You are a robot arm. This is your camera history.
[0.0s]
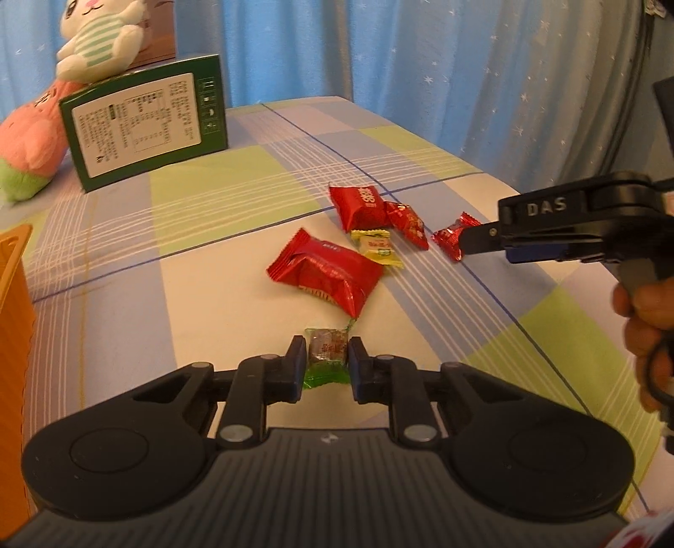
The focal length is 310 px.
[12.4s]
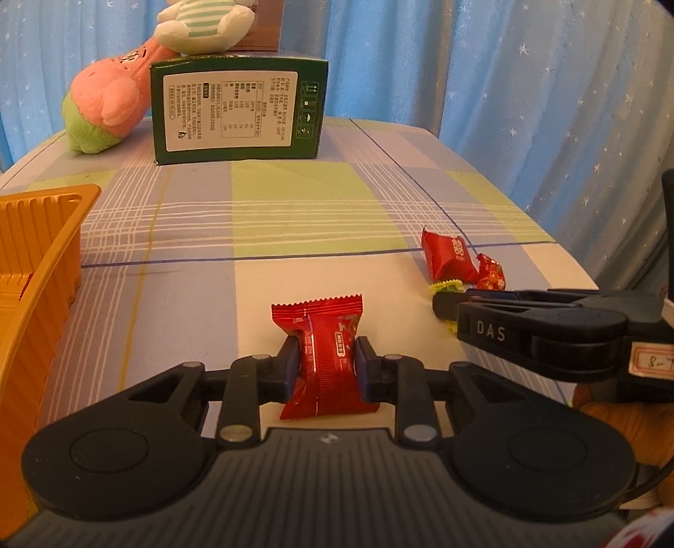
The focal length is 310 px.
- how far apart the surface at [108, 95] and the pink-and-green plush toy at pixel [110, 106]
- It's about 2.4 centimetres.
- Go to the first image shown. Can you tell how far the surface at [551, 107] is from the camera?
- About 69.5 centimetres.
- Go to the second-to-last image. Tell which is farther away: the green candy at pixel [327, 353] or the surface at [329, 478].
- The green candy at pixel [327, 353] is further away.
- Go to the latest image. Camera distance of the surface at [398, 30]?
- About 52.9 centimetres from the camera.
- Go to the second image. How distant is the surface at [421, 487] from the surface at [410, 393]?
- My estimate is 3.4 centimetres.
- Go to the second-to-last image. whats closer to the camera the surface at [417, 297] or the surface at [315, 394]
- The surface at [315, 394] is closer to the camera.
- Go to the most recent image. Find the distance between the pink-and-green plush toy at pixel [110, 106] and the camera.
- Around 28.4 centimetres.
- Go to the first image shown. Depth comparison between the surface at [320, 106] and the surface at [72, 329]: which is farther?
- The surface at [320, 106], it's more distant.
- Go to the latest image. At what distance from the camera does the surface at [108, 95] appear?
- Roughly 28.7 centimetres from the viewpoint.
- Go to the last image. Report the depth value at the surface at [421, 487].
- I'd say 4.4 centimetres.
